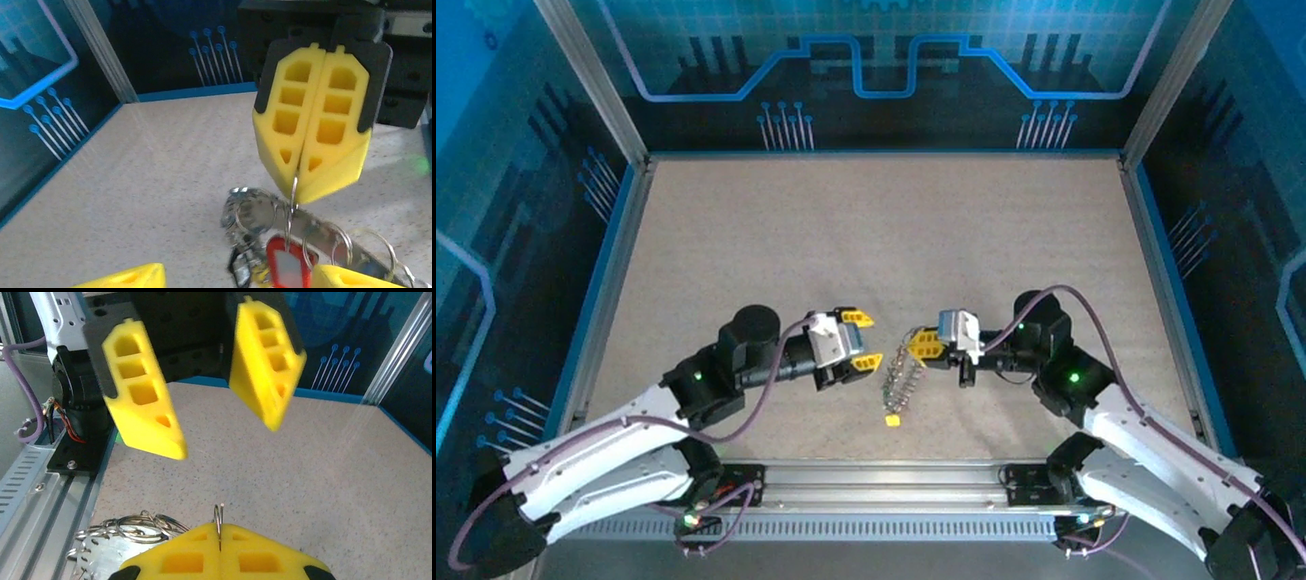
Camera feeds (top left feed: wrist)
The red key at (288, 268) is located 0.047 m from the end effector's fingertips.
